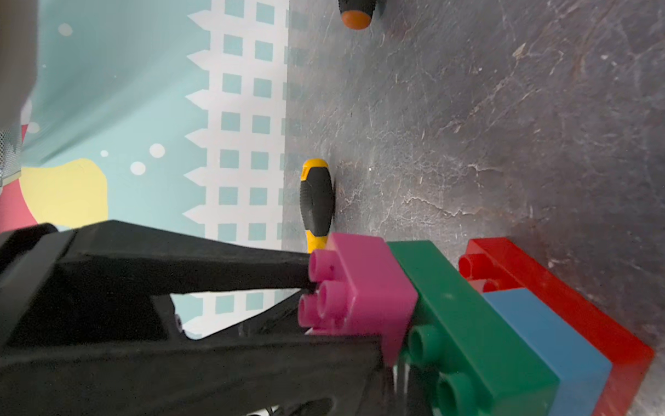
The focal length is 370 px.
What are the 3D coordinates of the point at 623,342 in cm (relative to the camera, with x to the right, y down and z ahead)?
(8.2, 3.6, 9.4)

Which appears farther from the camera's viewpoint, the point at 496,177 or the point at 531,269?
the point at 496,177

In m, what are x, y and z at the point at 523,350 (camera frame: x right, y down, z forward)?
(0.048, 0.034, 0.088)

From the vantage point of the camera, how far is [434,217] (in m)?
0.20

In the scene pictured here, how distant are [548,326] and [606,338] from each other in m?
0.02

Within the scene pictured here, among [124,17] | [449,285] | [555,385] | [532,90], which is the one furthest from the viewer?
[124,17]

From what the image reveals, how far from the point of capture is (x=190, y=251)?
12.2cm

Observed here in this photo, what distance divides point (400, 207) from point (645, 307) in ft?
0.50

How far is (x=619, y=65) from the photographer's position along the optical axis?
98 mm

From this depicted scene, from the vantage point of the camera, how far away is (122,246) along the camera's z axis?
0.12 m

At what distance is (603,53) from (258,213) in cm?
63.3

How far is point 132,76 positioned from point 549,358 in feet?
2.23

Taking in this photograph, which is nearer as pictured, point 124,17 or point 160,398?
point 160,398

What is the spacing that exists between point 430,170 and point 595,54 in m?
0.10

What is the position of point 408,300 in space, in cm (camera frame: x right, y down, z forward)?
(2.2, 2.4, 10.3)

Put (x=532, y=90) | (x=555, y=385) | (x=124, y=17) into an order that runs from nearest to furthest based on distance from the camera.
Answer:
(x=555, y=385), (x=532, y=90), (x=124, y=17)

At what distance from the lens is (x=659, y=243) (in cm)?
8.9

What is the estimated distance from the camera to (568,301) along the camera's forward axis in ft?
0.36

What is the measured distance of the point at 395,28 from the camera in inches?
9.56

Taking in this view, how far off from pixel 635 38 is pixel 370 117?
0.664ft

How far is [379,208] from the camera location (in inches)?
10.58

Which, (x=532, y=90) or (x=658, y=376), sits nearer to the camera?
(x=658, y=376)

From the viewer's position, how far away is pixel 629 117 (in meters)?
0.10
